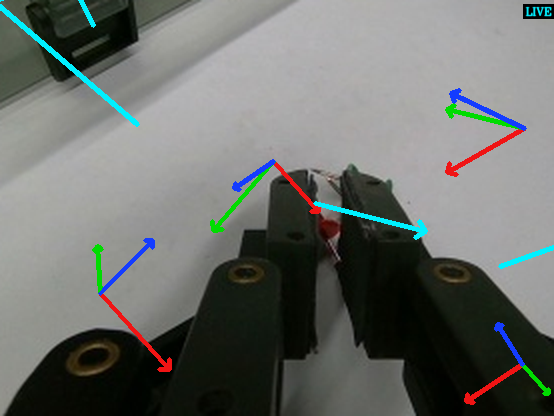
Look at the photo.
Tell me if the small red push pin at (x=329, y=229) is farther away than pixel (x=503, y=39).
no
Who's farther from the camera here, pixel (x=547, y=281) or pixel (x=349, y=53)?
pixel (x=349, y=53)
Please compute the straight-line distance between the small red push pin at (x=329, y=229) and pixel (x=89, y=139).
approx. 71 millimetres
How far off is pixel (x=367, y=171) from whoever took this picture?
approx. 126 millimetres
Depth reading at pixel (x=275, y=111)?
approx. 133 millimetres
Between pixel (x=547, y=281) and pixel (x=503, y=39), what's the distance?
approx. 100 millimetres
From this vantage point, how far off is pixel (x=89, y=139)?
approx. 121 millimetres
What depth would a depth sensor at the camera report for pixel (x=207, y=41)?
approx. 145 millimetres
